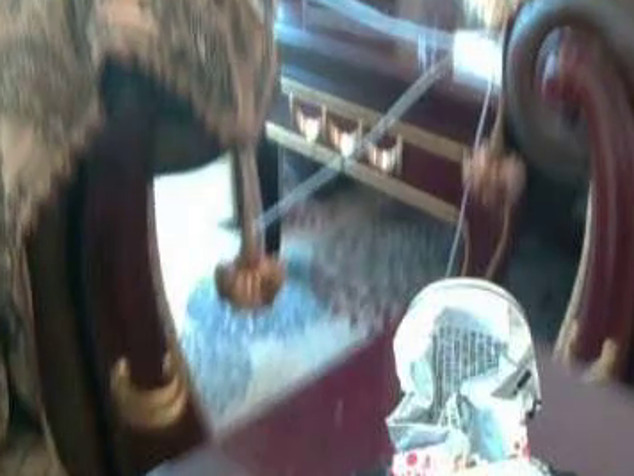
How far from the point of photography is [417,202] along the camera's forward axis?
112.6 cm

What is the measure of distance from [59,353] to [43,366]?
0.057 ft

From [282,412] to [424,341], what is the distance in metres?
0.17

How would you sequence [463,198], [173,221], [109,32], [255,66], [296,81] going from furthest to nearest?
[173,221]
[296,81]
[463,198]
[255,66]
[109,32]

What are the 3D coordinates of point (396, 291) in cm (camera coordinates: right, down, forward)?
(21.7, 10.7, 155.1)

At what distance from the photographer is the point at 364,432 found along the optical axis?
0.32 m

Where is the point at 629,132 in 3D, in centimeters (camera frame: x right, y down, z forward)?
(40.1, -10.4, 69.6)

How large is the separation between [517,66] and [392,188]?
1.301 feet

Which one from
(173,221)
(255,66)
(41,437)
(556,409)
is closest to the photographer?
(556,409)

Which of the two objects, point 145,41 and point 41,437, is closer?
point 145,41

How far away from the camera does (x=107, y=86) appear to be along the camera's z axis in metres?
0.62

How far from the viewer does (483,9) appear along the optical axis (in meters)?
1.28

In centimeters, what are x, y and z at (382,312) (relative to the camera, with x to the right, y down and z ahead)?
(17.0, 14.3, 148.0)

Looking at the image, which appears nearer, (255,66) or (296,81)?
(255,66)

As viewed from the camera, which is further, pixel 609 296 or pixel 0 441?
pixel 609 296

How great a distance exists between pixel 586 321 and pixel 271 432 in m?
0.61

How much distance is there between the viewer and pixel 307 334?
1423 mm

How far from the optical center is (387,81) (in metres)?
1.10

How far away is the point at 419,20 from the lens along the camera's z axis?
1.34m

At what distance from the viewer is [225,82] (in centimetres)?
73.2

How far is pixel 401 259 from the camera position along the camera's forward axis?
1700mm

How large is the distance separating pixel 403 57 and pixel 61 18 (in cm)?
64.6

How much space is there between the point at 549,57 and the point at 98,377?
64.9 centimetres
